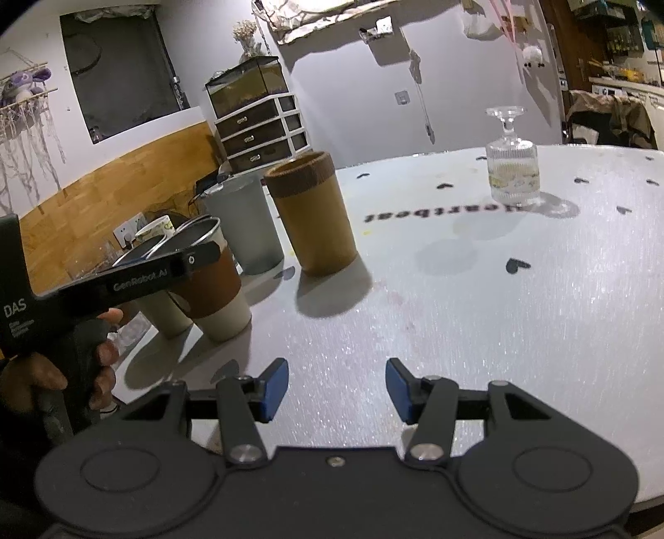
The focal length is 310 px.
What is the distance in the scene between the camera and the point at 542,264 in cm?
24.3

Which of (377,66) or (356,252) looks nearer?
(356,252)

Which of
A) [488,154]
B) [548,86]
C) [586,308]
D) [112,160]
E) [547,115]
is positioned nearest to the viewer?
[586,308]

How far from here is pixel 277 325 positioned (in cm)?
29.1

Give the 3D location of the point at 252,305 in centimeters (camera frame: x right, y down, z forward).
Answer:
(-9.6, 1.9, 33.5)

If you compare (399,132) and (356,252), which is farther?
(399,132)

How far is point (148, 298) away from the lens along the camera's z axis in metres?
0.29

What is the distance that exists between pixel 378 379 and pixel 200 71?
5.798ft

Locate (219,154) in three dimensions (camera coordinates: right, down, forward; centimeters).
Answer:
(-66.4, -75.0, 152.1)

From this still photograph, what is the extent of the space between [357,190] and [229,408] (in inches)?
21.38

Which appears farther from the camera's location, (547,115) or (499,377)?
(547,115)

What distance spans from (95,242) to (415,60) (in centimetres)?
145.5

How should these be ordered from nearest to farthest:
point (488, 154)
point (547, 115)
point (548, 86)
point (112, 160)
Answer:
point (488, 154), point (548, 86), point (547, 115), point (112, 160)

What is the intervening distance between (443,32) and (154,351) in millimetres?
1350

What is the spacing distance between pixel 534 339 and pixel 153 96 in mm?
1799

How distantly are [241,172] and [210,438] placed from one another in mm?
1323

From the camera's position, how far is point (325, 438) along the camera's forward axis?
0.582ft

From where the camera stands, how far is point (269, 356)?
258 millimetres

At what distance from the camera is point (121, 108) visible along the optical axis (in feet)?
3.29

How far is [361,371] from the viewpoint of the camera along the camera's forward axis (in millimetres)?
215

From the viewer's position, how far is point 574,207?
0.990ft

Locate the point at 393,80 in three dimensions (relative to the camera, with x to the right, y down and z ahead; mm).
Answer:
(223, -858, 1050)

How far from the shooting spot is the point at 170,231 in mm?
433
